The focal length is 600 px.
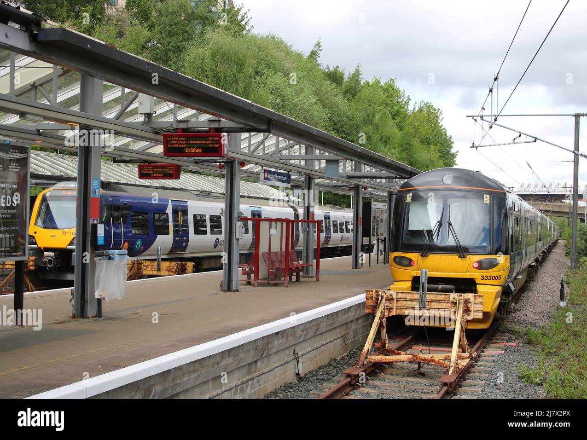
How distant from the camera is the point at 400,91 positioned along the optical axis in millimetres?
74682

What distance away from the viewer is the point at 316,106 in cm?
4069

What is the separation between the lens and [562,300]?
15.8 metres

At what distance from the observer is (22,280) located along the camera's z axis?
849 centimetres

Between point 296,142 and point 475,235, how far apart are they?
476 cm

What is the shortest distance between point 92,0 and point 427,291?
47519 millimetres

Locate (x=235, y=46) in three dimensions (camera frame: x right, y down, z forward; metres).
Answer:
(-3.40, -10.09, 34.88)

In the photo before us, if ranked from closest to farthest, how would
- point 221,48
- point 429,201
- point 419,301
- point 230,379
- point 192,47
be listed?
1. point 230,379
2. point 419,301
3. point 429,201
4. point 221,48
5. point 192,47

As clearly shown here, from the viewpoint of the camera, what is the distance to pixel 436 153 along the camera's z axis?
66.2 m

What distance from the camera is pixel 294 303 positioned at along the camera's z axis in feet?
38.4

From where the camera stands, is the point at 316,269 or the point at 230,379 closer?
the point at 230,379

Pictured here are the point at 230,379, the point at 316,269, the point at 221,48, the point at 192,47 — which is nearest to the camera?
the point at 230,379

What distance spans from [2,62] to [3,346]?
3.82 meters

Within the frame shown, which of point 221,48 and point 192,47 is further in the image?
point 192,47

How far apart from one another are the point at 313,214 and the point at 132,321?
30.3 ft

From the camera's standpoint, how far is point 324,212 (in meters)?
31.6

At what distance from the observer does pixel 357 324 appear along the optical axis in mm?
11664

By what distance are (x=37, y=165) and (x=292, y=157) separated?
963cm

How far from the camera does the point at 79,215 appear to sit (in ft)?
30.9

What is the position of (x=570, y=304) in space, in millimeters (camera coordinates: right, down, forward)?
(7833, 2392, 16950)

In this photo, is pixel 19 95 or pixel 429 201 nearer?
pixel 19 95

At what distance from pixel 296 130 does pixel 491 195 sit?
4104 mm

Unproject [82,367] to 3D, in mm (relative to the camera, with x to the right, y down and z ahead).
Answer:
(-2195, 1541, 6235)
